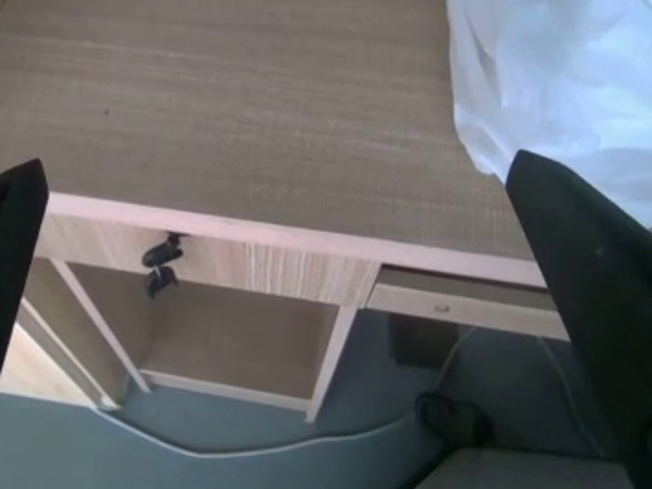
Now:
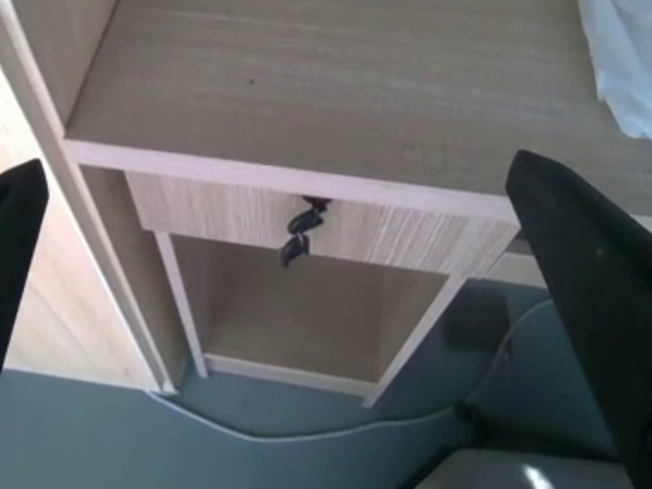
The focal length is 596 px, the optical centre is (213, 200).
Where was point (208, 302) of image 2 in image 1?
[141, 318]
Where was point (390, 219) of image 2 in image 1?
[254, 254]
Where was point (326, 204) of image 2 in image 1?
[179, 238]
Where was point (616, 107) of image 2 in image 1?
[467, 141]
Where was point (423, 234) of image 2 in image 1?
[293, 265]
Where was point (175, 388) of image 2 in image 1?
[116, 403]
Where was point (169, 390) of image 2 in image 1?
[110, 405]
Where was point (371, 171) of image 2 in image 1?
[214, 207]
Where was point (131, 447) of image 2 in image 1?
[71, 462]
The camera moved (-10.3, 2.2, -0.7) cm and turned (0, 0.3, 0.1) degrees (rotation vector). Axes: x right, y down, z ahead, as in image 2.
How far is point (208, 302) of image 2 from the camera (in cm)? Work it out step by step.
Same point in image 1: (141, 318)
Lens distortion: small
With the camera's turn undone = (141, 318) rotated by (0, -0.3, -0.1) degrees = (138, 318)
Shift in x = 138 - 208 = -70 px
Pixels from centre = 138 - 213 = -75 px
Depth = (focal length * move right - pixels from centre * move ahead) / shift = (596 * (-10.3) - (-75) * (-0.7)) / (-70) = (-6138.8 - 52.5) / (-70) = -6191.3 / (-70) = 88.4 cm
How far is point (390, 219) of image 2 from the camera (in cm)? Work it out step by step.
Same point in image 1: (254, 254)
Lens distortion: small
With the camera's turn undone = (254, 254) rotated by (0, -0.3, -0.1) degrees = (251, 254)
Shift in x = 251 - 390 = -139 px
Pixels from centre = 251 - 213 = 38 px
Depth = (focal length * move right - pixels from centre * move ahead) / shift = (596 * (-10.3) - 38 * (-0.7)) / (-139) = (-6138.8 - (-26.6)) / (-139) = -6112.2 / (-139) = 44.0 cm
